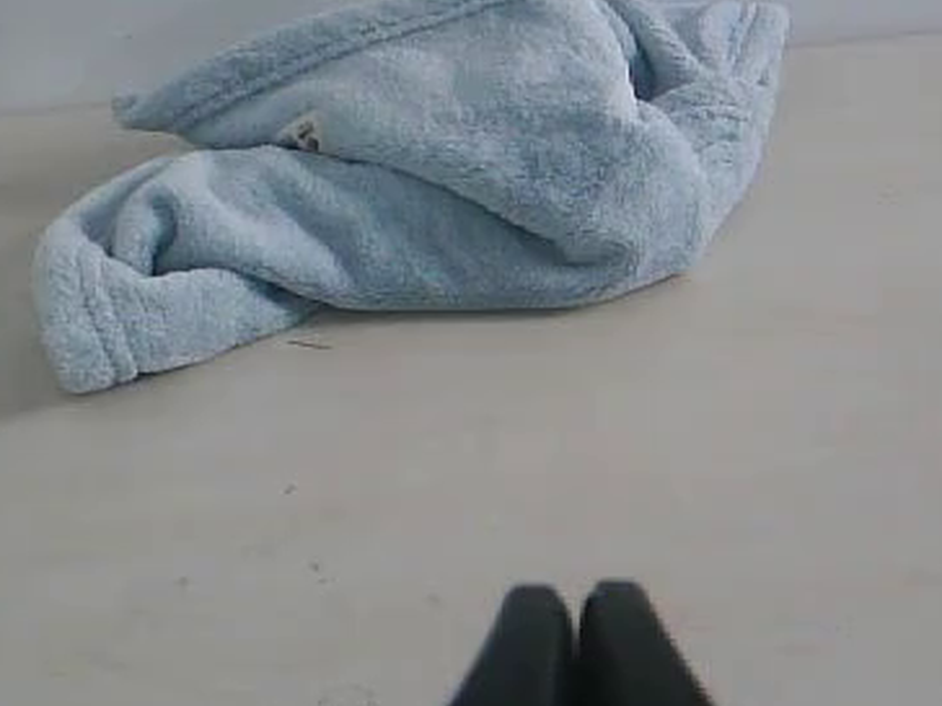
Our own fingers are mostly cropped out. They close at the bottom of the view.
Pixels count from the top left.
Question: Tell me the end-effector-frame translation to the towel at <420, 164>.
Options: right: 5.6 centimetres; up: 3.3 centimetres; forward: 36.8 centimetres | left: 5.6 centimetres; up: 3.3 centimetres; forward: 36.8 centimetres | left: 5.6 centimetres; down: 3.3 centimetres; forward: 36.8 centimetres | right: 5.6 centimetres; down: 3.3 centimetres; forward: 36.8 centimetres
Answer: left: 5.6 centimetres; down: 3.3 centimetres; forward: 36.8 centimetres

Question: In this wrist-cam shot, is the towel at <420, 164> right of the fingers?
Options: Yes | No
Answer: No

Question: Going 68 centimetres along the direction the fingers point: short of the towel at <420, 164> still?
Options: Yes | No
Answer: No

